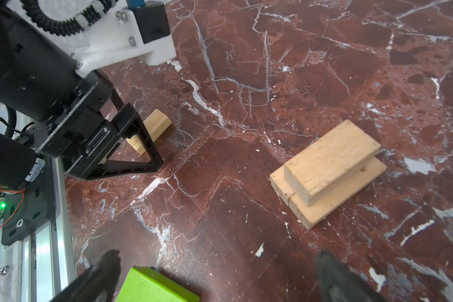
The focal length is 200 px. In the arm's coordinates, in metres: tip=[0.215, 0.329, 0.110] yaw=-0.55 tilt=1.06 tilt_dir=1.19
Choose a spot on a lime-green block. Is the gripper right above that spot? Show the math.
Lime-green block: pixel (155, 299)
Where the gripper would land: (245, 269)
Error right in the picture ≈ -0.071 m
Error up in the picture ≈ -0.020 m
Picture right, in the arm's axes = (cos(yaw), sin(yaw)) = (cos(-0.55), sin(-0.55)) = (0.853, -0.523)
Picture up, in the arm's axes = (-sin(yaw), cos(yaw)) = (0.523, 0.853)
Move = error right * picture right + error up * picture up = -0.071 * (0.853, -0.523) + (-0.020) * (0.523, 0.853) = (-0.071, 0.020) m
Goal = tip + move = (0.215, 0.329) + (-0.071, 0.020) = (0.144, 0.349) m
Length of the move = sqrt((-0.071)^2 + 0.020^2) = 0.074 m
Lined up (within 0.02 m)? 0.074 >= 0.02, so no
